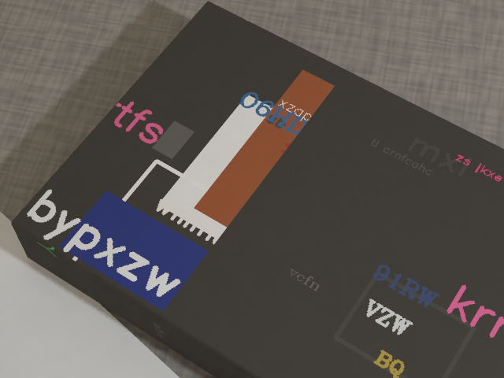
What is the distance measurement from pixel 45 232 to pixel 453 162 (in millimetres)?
178

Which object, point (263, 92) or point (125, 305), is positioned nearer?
point (125, 305)

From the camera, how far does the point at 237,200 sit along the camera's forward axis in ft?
1.369

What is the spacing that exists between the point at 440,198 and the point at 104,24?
0.676 feet

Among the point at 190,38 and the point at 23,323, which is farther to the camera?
the point at 190,38

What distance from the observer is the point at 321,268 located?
0.400 meters

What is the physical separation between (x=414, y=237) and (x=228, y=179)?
83 mm

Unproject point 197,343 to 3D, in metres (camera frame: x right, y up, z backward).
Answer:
(-0.022, -0.062, -0.389)

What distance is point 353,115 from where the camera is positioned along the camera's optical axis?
1.439ft

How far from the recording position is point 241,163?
42.7 centimetres

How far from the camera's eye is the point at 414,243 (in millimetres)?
405

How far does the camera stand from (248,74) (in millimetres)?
451

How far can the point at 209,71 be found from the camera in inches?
17.83

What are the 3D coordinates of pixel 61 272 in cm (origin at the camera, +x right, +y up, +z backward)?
(-8.4, -3.7, -42.9)

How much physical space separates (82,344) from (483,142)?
19.6 centimetres

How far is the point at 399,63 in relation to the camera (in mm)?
496

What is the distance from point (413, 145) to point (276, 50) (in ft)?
0.264

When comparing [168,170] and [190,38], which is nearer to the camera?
[168,170]

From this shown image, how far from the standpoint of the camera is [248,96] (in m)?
0.445

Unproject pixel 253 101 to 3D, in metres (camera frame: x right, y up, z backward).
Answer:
(0.001, 0.040, -0.443)

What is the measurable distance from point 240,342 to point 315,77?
5.26 inches
